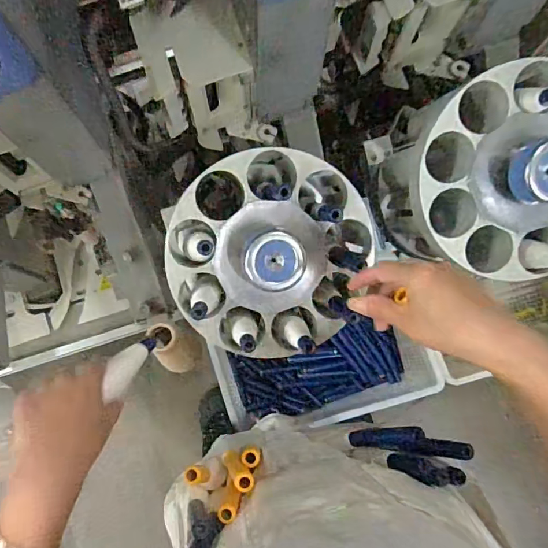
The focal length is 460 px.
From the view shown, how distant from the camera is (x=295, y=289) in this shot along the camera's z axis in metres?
0.57

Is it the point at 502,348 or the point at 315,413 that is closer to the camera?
the point at 502,348

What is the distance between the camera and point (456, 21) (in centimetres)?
72.7

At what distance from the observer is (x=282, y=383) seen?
4.173 ft

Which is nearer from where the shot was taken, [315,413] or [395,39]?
[395,39]

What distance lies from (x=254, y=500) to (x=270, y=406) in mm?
846

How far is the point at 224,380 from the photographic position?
3.557 ft

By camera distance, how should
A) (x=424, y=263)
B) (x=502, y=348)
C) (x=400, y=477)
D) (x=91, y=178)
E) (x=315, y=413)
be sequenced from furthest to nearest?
(x=315, y=413) → (x=91, y=178) → (x=400, y=477) → (x=424, y=263) → (x=502, y=348)

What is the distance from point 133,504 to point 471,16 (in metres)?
1.38

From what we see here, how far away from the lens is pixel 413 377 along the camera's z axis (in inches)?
48.43

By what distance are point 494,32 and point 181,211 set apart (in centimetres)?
52.4

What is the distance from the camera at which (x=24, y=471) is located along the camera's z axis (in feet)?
1.02

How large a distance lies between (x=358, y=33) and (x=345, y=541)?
0.69m

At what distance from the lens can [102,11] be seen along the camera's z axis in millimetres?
656

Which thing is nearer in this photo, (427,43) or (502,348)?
(502,348)

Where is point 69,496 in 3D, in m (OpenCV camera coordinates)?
(-0.156, 0.170, 0.321)

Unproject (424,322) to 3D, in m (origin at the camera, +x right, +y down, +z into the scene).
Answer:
(0.109, 0.039, 0.358)

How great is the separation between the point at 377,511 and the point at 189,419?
3.473ft

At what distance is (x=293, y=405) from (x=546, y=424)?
3.216 feet

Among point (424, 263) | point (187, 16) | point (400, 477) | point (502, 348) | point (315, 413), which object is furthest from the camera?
point (315, 413)

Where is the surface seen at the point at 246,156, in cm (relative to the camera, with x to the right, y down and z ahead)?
(-3.7, -13.4, 54.9)

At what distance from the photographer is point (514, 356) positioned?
33.3 cm

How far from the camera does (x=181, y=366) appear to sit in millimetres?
1323
